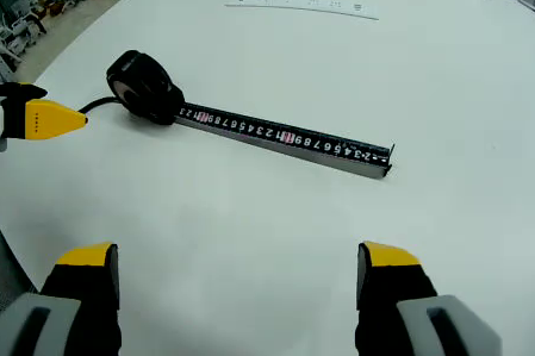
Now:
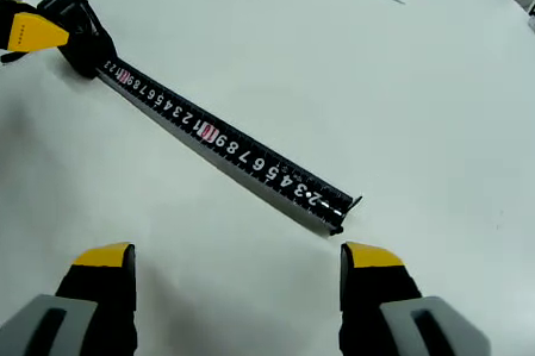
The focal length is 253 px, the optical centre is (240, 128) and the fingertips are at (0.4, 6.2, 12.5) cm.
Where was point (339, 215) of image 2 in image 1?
[385, 161]
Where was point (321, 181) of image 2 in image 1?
[368, 145]
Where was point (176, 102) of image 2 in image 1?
[257, 124]
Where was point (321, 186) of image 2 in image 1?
[368, 148]
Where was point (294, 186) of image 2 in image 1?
[353, 152]
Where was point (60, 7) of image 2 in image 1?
[138, 69]
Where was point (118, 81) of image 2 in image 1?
[199, 121]
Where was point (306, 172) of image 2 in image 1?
[357, 142]
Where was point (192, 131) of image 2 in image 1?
[276, 139]
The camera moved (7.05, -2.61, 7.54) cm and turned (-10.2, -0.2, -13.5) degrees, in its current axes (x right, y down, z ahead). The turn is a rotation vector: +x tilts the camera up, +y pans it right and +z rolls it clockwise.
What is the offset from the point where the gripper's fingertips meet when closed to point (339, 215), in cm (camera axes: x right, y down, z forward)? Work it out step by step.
In image 1: (385, 161)
Lens distortion: significant, but it mostly cancels in the depth
Corrected for the turn = (385, 161) rotated by (10.2, 0.2, 13.5) degrees = (377, 149)
Shift in y = 149 - 215 = -66 px
Pixels from centre = 149 - 128 = 21 px
Depth = (focal length * move down - pixels from centre * move ahead) / shift = (253 * (-2.61) - 21 * 7.54) / (-66) = (-660.33 - 158.34) / (-66) = -818.67 / (-66) = 12.4 cm
Right of the camera: about 5.4 cm
Down from the camera: about 4.8 cm
Offset = (right, down, depth) - fingertips = (5.4, 4.8, 12.4) - (0.4, 6.2, 12.5) = (5.0, -1.4, -0.1) cm
Between the fingers? maybe
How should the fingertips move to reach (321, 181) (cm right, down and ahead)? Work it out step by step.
In image 1: (368, 145)
Lens distortion: significant, but it mostly cancels in the depth
Corrected for the turn = (368, 145) rotated by (10.2, 0.2, 13.5) degrees = (366, 130)
Shift in y = 130 - 181 = -51 px
Pixels from centre = 130 - 128 = 2 px
Depth = (focal length * move down - pixels from centre * move ahead) / shift = (253 * (-2.61) - 2 * 7.54) / (-51) = (-660.33 - 15.08) / (-51) = -675.41 / (-51) = 13.2 cm
Right of the camera: about 4.4 cm
Down from the camera: about 2.9 cm
Offset = (right, down, depth) - fingertips = (4.4, 2.9, 13.2) - (0.4, 6.2, 12.5) = (4.0, -3.3, 0.7) cm
Between the fingers? no
